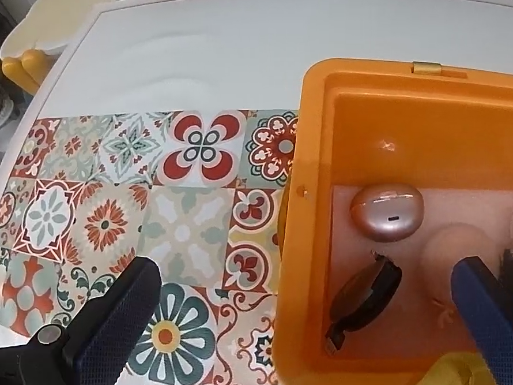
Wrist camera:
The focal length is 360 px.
The cream-topped yellow stool and the pink oval case: which of them is farther from the lens? Reply in plain English.
Looks like the cream-topped yellow stool.
the depth at the patterned tile runner? A rough figure will do. Reply in plain English.
It's roughly 32 cm from the lens.
Which sits further from the lens, the orange bin or the table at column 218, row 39? Reply in plain English.
Probably the table.
What's the pink oval case's width? A rough figure will do. Reply in plain English.
roughly 6 cm
Measure the straight-line distance from the patterned tile runner at column 126, row 224 to the orange bin at column 472, row 126. A rough figure will do. Reply in plain English.
That's roughly 33 cm.
